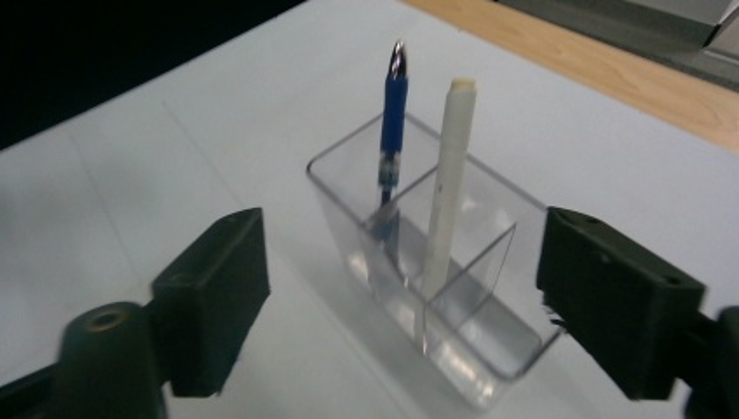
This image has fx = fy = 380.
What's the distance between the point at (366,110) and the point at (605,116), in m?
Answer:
About 0.205 meters apart.
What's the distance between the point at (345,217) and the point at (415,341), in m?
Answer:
About 0.098 meters apart.
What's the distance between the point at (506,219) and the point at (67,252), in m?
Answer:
About 0.333 meters apart.
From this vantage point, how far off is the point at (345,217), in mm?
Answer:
170 millimeters or so.
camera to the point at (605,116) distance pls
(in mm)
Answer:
Approximately 315 millimeters.
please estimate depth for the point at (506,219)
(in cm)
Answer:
About 18.1 centimeters.
